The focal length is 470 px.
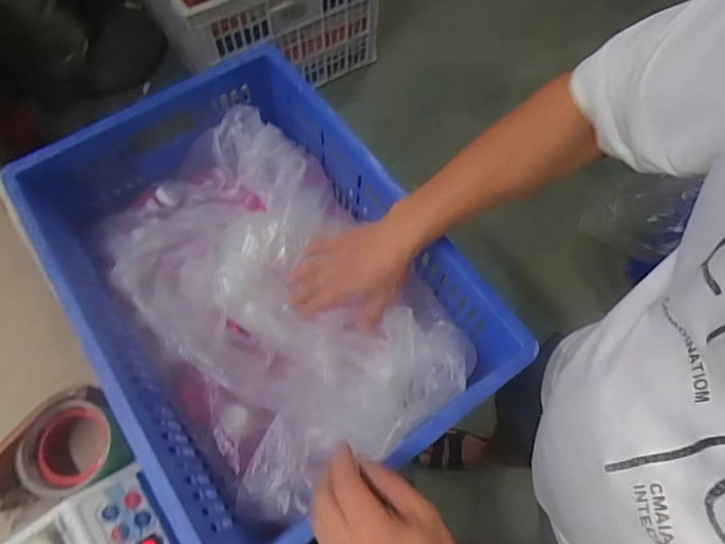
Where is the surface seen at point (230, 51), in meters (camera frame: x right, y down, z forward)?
(-0.385, -0.644, 1.366)

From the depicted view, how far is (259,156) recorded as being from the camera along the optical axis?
0.560 metres

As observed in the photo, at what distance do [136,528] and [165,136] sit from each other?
45.2cm

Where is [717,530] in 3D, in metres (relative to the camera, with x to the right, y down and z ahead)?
(0.176, 0.128, 0.232)

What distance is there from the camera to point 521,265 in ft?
4.626

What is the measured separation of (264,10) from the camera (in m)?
1.298

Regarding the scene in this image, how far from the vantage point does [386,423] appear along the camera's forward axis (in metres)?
0.477

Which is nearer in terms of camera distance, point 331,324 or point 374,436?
point 374,436

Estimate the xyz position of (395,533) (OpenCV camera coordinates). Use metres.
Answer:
(0.020, 0.158, 0.282)

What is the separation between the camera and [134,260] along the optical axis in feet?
1.844

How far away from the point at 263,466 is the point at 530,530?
86.2 centimetres

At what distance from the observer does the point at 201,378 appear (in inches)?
22.08

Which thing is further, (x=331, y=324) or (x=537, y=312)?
(x=537, y=312)

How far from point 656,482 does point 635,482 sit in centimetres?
1.3

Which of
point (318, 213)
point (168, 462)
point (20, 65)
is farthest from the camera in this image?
point (20, 65)

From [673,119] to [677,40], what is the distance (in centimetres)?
4.6

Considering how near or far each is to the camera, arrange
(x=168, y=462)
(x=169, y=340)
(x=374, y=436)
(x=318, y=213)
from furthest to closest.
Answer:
(x=318, y=213) > (x=169, y=340) > (x=374, y=436) > (x=168, y=462)

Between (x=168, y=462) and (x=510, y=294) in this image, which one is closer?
(x=168, y=462)

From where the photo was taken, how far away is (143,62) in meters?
1.751

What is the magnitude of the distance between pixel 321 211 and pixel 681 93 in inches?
15.67

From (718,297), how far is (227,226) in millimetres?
504

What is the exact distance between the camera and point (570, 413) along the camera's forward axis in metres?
0.351

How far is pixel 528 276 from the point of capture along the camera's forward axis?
141.9 centimetres
